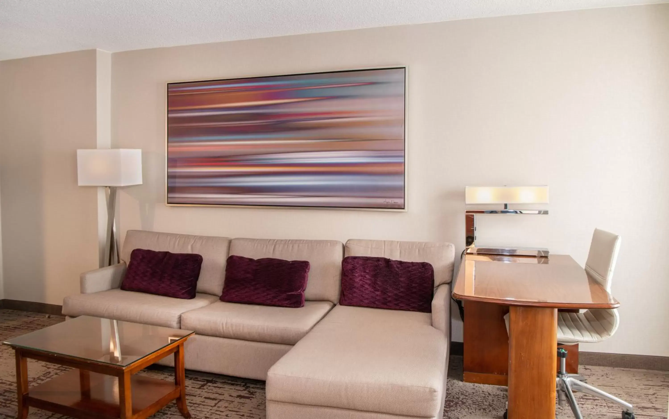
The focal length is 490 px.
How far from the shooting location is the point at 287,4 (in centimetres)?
338

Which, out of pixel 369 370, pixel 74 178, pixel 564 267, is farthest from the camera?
pixel 74 178

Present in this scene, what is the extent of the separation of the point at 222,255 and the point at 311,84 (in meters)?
1.56

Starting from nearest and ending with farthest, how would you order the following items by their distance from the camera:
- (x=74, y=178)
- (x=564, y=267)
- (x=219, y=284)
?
(x=564, y=267), (x=219, y=284), (x=74, y=178)

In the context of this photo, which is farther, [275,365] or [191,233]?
[191,233]

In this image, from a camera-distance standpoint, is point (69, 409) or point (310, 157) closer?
point (69, 409)

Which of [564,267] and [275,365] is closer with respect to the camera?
[275,365]

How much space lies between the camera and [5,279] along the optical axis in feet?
16.4

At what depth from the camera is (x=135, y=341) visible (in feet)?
8.98

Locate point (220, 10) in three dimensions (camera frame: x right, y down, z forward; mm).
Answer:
(-816, -1426, 3480)

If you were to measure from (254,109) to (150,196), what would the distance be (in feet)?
4.41

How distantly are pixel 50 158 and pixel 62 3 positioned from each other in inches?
73.8

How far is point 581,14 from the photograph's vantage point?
135 inches

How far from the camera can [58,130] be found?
4.65 meters

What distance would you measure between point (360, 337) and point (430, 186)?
58.6 inches

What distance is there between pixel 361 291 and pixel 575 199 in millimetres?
1675

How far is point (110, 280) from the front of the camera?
401cm

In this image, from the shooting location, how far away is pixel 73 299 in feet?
12.0

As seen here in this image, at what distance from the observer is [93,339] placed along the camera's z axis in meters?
2.80

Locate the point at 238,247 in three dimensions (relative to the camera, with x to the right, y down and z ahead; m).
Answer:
(-0.77, 0.31, 3.89)

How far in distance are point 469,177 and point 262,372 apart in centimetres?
205

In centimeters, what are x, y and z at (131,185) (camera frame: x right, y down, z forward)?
(-189, -22, 452)

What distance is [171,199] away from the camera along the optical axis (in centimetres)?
445
